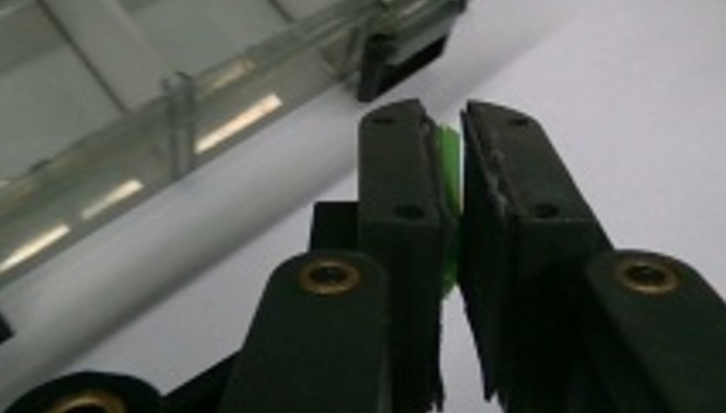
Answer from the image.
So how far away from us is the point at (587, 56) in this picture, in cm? 20.8 cm.
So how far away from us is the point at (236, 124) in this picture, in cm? 16.4 cm.
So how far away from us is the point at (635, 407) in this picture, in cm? 6.4 cm.
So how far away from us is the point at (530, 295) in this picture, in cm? 8.1 cm.
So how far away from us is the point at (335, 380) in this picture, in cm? 6.1 cm.
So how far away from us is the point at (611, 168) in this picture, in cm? 19.5 cm.
